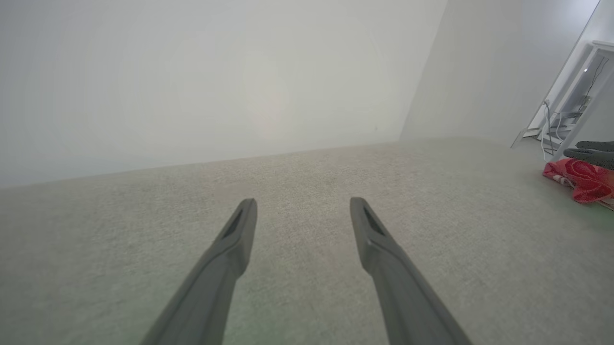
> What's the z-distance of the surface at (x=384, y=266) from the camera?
About 0.070 m.
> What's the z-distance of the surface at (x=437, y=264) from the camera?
About 0.180 m.
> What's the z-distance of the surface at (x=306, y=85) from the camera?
About 0.478 m.
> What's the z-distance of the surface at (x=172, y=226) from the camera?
About 0.191 m.
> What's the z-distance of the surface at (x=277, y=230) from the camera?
About 0.195 m.
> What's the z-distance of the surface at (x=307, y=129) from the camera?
About 0.532 m.
